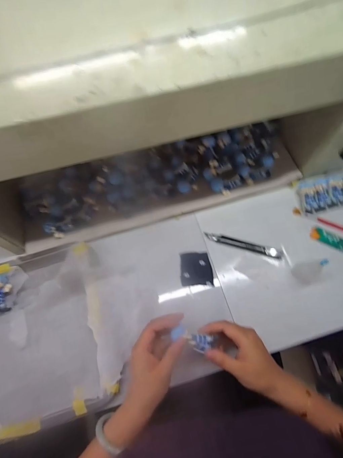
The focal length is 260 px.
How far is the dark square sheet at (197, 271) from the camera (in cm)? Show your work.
Edges: (196, 252), (196, 285)
Physical span parallel to the image plane ≈ 6.1 cm
Span in pixels = 285 - 252 = 33 px
Distance = focal length * physical span / span in pixels = 260 * 6.1 / 33 = 48.1 cm
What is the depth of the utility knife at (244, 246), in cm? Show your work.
Edges: (205, 236), (284, 255)
Physical span parallel to the image plane ≈ 15.2 cm
Span in pixels = sqrt((284 - 205)^2 + (255 - 236)^2) = 81 px
Distance = focal length * physical span / span in pixels = 260 * 15.2 / 81 = 48.8 cm
